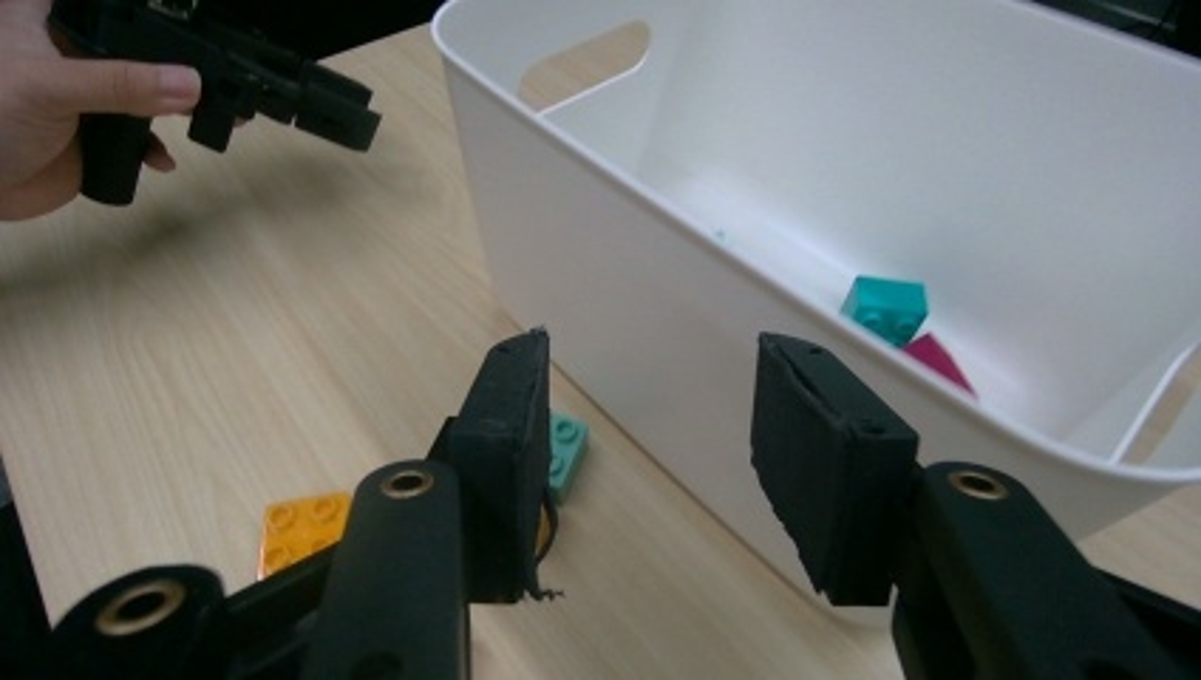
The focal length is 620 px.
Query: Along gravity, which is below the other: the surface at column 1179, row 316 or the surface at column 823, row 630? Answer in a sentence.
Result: The one that's lower is the surface at column 823, row 630.
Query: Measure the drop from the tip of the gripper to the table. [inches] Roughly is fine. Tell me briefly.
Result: The tool tip's height over the table is 6 inches.
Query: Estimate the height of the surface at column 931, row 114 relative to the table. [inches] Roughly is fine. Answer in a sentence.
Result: Relative to the table, the height of the surface at column 931, row 114 is 4 inches.
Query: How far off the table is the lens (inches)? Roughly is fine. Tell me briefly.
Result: The lens's height over the table is 10 inches.
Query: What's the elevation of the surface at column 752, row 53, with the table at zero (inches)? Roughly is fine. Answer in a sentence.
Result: The surface at column 752, row 53 is 4 inches above the table.
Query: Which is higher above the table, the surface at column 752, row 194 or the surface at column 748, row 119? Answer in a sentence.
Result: Of the surface at column 752, row 194 and the surface at column 748, row 119, the surface at column 748, row 119 is higher.
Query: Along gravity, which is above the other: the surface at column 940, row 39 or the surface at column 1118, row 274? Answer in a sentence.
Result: The one that's higher is the surface at column 940, row 39.
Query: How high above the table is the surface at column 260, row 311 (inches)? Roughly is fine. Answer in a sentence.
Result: Relative to the table, the height of the surface at column 260, row 311 is 0 inches.
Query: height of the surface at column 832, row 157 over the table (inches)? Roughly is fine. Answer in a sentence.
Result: Relative to the table, the height of the surface at column 832, row 157 is 2 inches.
